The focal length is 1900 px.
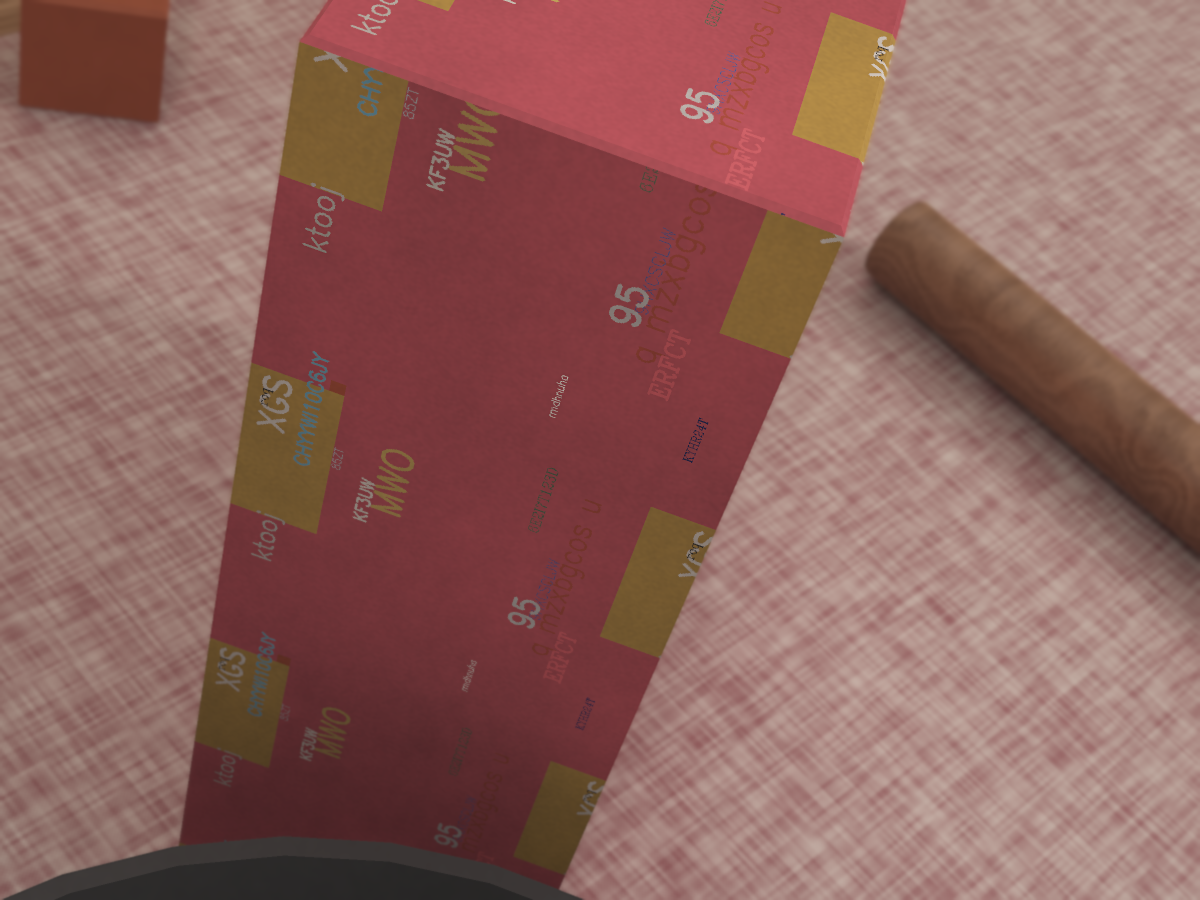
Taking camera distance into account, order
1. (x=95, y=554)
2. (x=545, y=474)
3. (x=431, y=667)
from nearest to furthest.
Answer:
1. (x=545, y=474)
2. (x=431, y=667)
3. (x=95, y=554)

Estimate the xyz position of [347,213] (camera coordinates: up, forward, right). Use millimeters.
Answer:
(28, 226, -30)

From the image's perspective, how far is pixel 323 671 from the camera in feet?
0.947

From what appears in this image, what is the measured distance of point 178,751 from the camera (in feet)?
1.230

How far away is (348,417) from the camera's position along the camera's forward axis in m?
0.250

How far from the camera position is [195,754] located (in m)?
0.313

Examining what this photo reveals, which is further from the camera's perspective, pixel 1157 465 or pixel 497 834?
pixel 1157 465

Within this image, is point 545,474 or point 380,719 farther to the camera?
point 380,719

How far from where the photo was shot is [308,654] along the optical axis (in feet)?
0.940

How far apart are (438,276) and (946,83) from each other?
1.342ft

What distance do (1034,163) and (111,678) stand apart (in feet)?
1.107

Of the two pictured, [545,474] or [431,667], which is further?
[431,667]

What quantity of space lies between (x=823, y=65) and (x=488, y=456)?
66mm

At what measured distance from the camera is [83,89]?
48.9 cm

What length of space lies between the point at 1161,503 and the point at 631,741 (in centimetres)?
16.1

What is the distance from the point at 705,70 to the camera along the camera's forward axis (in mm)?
225

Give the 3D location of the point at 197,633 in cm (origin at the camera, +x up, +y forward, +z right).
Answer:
(-3.8, 39.5, -8.4)

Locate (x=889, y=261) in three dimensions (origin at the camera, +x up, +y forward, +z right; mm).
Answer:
(51, 511, 78)

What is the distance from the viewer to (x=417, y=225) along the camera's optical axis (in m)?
0.225

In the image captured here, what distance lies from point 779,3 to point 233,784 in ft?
0.524

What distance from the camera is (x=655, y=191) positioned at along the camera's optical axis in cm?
21.3

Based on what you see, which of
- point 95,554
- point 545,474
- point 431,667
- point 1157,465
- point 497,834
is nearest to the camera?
point 545,474

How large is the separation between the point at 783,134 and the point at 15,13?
540 millimetres
